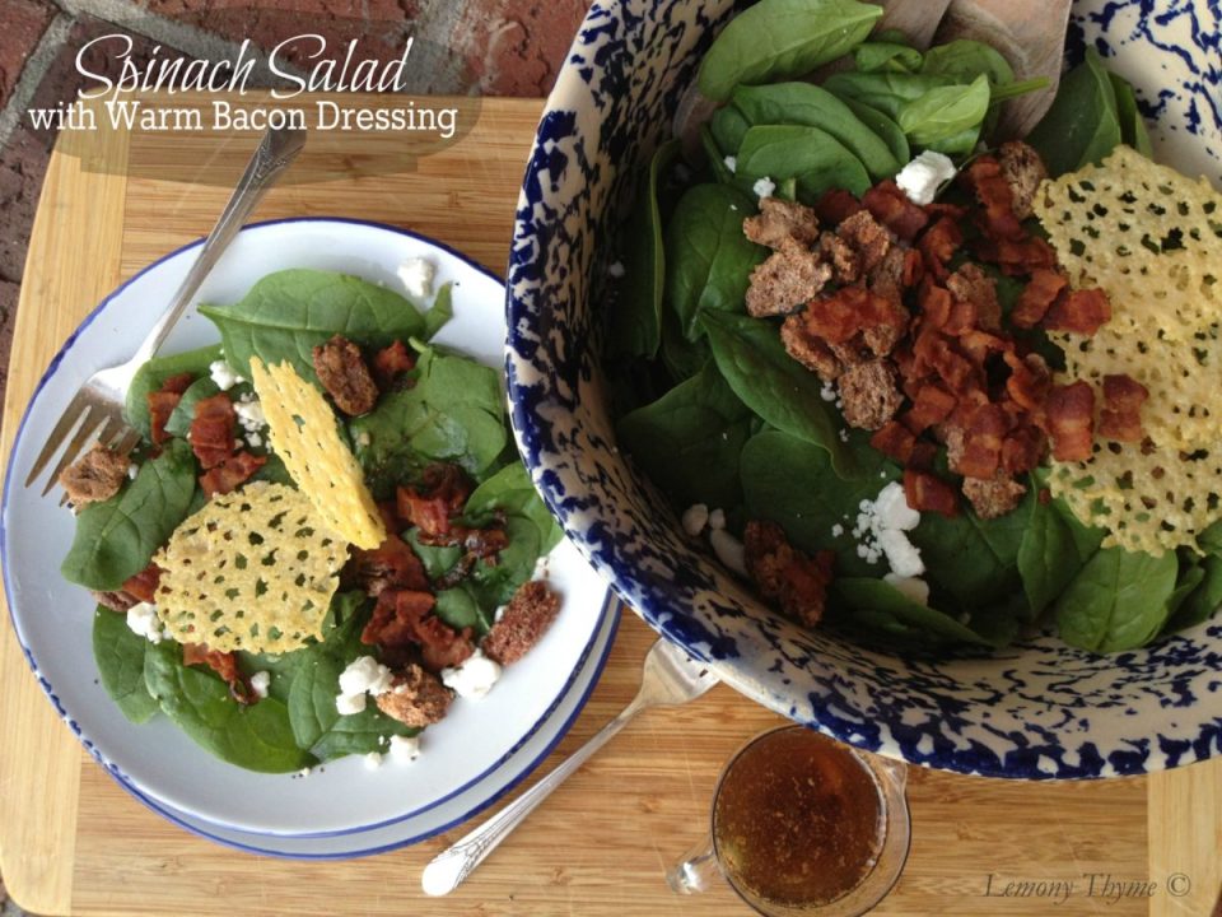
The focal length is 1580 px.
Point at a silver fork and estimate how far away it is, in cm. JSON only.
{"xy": [117, 378], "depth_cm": 64.2}
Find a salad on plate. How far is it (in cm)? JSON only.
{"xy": [313, 529], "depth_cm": 63.0}
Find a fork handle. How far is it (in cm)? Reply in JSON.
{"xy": [227, 226], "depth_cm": 63.6}
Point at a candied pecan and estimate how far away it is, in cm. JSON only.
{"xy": [786, 282], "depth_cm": 51.6}
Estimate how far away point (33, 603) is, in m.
0.638
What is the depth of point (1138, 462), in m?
0.523
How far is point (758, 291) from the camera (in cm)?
52.4
